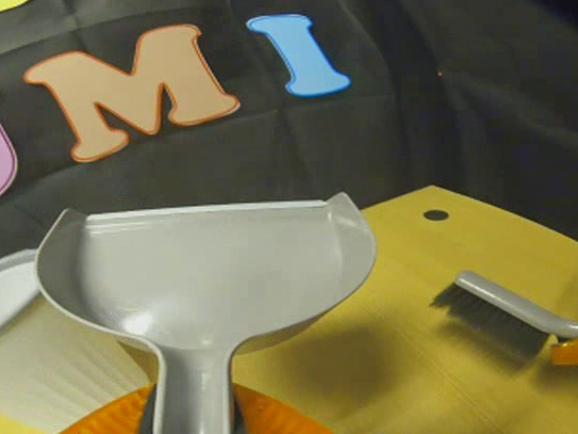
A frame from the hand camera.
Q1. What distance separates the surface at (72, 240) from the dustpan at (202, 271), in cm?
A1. 8.9

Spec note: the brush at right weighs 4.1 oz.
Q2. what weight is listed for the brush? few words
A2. 4.1 oz

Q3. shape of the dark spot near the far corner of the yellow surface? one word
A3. round

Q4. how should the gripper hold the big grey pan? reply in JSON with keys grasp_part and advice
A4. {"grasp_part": "handle", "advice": "grip firmly and keep the pan level so nothing spills off the open edge"}

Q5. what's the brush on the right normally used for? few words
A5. sweeping up dust and debris

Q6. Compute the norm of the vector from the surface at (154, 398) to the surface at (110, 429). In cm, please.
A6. 2.4

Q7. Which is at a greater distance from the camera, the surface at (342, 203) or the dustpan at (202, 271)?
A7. surface at (342, 203)

